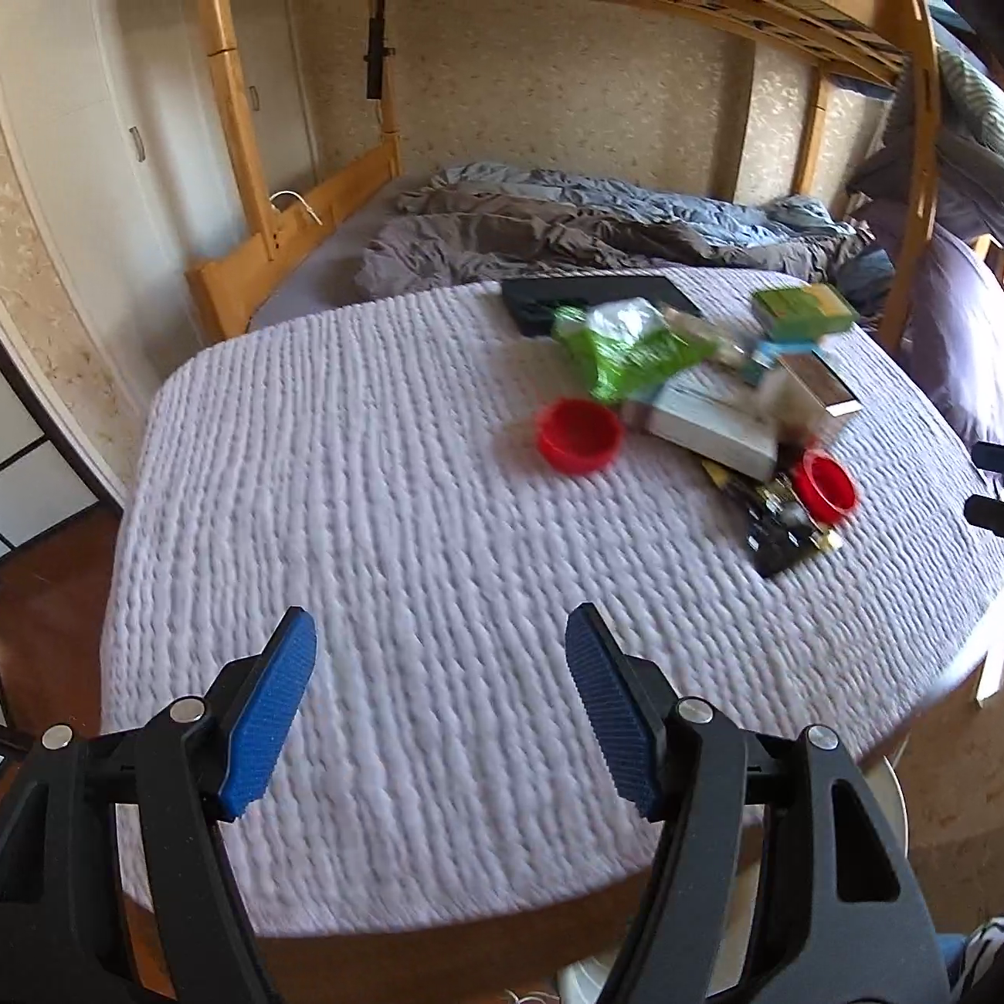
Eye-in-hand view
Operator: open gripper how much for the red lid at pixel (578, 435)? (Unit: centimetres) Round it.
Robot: around 5 cm
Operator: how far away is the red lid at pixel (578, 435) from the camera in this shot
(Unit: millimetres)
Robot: around 245 mm
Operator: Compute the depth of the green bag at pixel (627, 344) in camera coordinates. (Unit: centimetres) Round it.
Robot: around 26 cm
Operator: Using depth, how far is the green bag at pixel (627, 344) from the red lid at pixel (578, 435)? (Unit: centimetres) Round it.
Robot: around 7 cm
